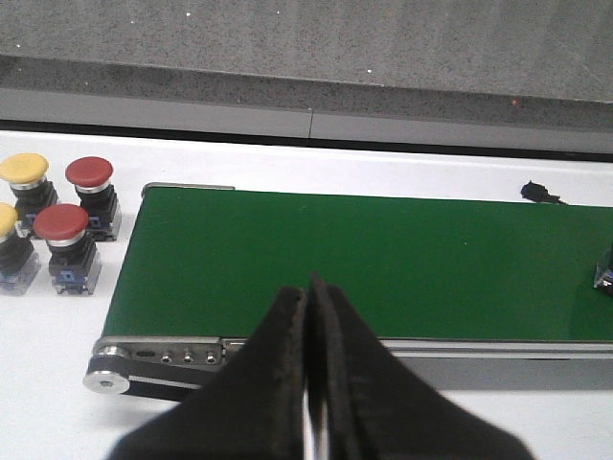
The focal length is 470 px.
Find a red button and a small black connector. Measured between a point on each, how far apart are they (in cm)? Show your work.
Red button: pixel (90, 172), depth ≈ 41.2 cm
Small black connector: pixel (534, 192), depth ≈ 57.3 cm
Difference across the image ≈ 46.2 cm
Depth difference = 57.3 - 41.2 = 16.1 cm
Total distance = sqrt(difference across the image^2 + depth difference^2) = sqrt(46.2^2 + 16.1^2) = 48.9 cm
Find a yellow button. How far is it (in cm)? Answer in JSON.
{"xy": [22, 168], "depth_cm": 40.5}
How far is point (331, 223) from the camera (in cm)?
40.6
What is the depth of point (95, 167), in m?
0.416
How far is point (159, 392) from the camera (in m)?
0.312
